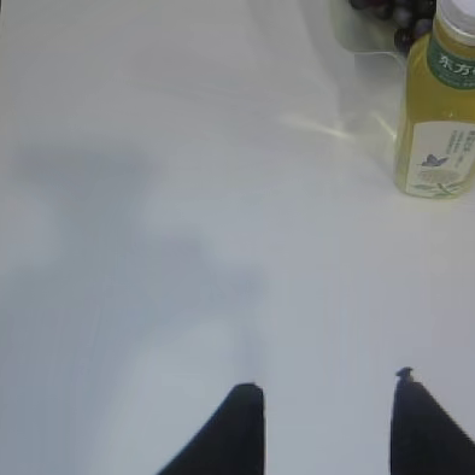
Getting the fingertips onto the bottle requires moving 7 cm right, 6 cm up and 22 cm forward.
